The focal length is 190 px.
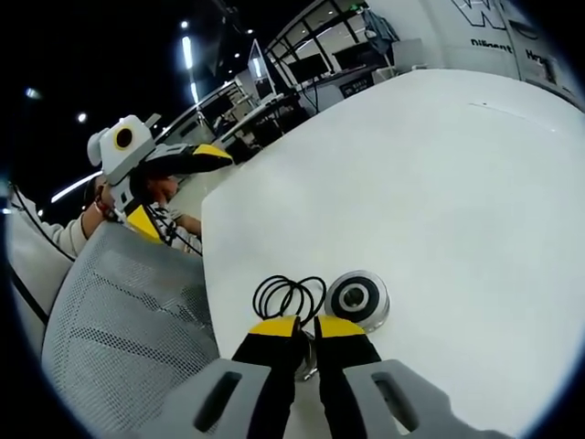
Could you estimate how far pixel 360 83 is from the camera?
1.669 m

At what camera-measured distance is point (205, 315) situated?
235 millimetres

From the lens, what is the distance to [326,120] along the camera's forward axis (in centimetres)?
47.5

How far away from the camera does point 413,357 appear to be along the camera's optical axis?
81 millimetres

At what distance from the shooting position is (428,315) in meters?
0.094

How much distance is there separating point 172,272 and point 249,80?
5.111 meters

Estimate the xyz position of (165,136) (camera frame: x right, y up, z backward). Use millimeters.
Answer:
(-3577, 2327, -3799)

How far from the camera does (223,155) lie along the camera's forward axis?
0.175 metres

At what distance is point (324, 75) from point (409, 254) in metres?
2.931

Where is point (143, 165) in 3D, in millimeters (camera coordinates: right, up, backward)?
(-198, 75, -174)

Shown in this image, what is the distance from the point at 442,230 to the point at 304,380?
0.502 feet

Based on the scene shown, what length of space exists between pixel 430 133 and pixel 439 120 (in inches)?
2.31

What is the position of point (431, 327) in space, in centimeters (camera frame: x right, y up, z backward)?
(8.0, -6.3, -8.7)

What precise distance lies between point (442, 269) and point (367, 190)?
119 millimetres

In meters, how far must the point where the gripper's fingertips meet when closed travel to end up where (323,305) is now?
0.018

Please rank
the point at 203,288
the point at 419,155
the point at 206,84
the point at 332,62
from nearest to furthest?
the point at 419,155, the point at 203,288, the point at 332,62, the point at 206,84

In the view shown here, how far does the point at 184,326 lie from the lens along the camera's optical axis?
19.8cm

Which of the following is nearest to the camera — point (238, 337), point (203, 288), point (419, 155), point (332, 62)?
point (238, 337)

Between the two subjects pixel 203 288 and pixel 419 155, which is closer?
pixel 419 155

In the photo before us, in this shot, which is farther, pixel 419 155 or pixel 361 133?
pixel 361 133

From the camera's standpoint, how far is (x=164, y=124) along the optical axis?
358.0 cm

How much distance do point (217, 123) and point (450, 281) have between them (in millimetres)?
3977

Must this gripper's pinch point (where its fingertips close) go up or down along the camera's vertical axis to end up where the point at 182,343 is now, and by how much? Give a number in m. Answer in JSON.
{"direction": "down", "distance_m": 0.085}

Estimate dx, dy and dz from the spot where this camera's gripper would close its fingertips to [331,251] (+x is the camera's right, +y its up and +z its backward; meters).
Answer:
(0.023, 0.039, -0.046)

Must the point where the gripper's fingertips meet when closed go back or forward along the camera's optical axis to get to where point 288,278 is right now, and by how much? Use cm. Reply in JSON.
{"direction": "forward", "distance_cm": 4.8}

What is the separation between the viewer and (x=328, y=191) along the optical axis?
0.773 feet

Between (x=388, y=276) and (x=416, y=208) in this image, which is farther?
(x=416, y=208)
